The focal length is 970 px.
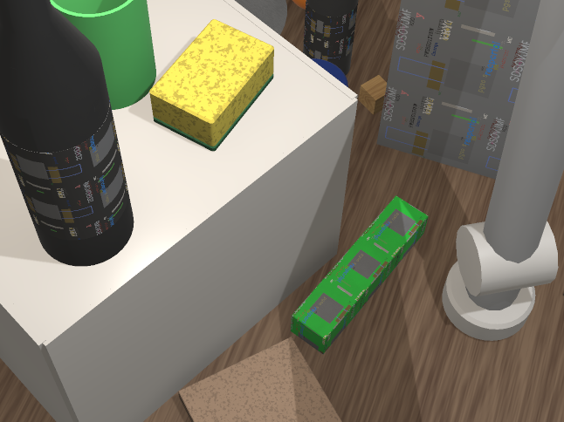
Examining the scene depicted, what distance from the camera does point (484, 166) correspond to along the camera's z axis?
1.110 m

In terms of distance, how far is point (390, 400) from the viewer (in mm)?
976

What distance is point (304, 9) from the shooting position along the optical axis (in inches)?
48.95

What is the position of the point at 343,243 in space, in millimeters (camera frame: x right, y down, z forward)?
(68, 36, 1074)

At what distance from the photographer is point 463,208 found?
1101 millimetres

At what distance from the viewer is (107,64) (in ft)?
2.561

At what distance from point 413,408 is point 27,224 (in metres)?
0.434

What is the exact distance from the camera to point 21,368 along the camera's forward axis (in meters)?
0.898

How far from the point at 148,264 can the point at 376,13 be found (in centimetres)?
63.4

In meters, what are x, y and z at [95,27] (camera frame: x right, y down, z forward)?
(-0.144, -0.142, 0.744)

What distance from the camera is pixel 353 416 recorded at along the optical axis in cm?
96.7

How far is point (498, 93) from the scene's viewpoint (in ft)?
3.303

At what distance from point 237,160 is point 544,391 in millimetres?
416

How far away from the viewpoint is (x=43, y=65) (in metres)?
0.572

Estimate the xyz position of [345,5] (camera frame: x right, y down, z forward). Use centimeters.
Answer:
(7.1, -23.0, 108.9)
